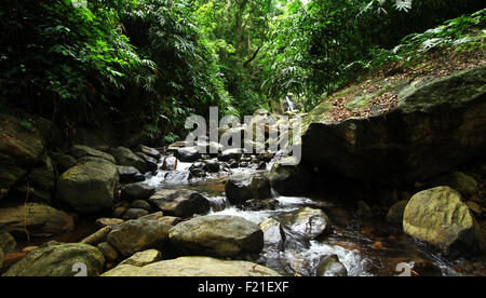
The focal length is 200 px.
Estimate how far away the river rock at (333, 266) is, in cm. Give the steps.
Opposite edges: (315, 271), (347, 271)
Actual size ≈ 28.0 cm
Size in the image = 347 − 315 = 32 px
Distance from the camera = focal length × actual size / size in the image = 200 × 28.0 / 32 = 175.0 cm
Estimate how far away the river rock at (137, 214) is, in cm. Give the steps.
Opposite edges: (122, 216), (148, 212)
Actual size ≈ 39.9 cm
Size in the image = √((148 − 122)² + (216 − 212)²) = 26 px
Distance from the camera = focal length × actual size / size in the image = 200 × 39.9 / 26 = 306.9 cm
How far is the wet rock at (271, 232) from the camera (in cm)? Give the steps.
Opposite edges: (270, 217), (276, 250)
Actual size ≈ 38.7 cm
Size in the image = √((276 − 270)² + (250 − 217)²) = 34 px
Distance from the camera = focal length × actual size / size in the image = 200 × 38.7 / 34 = 227.6 cm
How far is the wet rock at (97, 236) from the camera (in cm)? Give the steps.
Opposite edges: (80, 243), (110, 226)
Actual size ≈ 38.5 cm
Size in the image = √((110 − 80)² + (243 − 226)²) = 34 px
Distance from the camera = focal length × actual size / size in the image = 200 × 38.5 / 34 = 226.5 cm
